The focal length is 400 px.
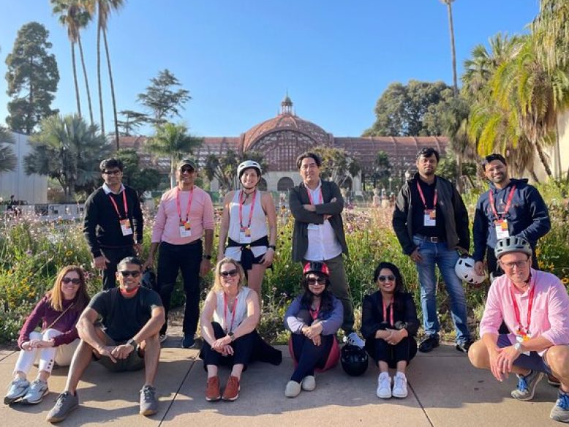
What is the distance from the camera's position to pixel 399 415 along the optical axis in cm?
266

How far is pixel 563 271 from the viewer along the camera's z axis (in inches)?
206

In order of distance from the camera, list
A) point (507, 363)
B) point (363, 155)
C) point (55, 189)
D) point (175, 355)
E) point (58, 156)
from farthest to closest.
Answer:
point (363, 155) > point (55, 189) > point (58, 156) > point (175, 355) > point (507, 363)

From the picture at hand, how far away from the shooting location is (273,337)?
14.0ft

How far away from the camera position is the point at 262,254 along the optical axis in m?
3.81

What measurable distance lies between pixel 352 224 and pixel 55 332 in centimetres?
411

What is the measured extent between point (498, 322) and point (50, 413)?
10.2 ft

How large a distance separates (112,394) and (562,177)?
39.2 feet

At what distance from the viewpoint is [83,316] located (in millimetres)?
3078

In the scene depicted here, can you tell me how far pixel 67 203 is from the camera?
25.5 meters

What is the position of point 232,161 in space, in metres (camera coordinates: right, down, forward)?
(-5.83, -5.84, 45.48)

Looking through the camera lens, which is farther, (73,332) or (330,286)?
(330,286)

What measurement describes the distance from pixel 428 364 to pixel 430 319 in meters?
0.50

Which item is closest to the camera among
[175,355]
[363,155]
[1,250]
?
[175,355]

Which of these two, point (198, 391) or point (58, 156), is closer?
point (198, 391)

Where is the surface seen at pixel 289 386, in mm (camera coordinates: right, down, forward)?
(35, 1277, 2962)

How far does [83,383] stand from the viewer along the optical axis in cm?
322

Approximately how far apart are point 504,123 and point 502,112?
385 millimetres

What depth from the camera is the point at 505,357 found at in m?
2.58

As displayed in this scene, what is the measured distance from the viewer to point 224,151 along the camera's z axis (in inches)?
2216

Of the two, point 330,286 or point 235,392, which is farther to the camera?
point 330,286

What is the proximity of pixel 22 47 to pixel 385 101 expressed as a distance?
2190 inches

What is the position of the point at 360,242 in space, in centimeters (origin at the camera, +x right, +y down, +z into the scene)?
(111, 42, 580)
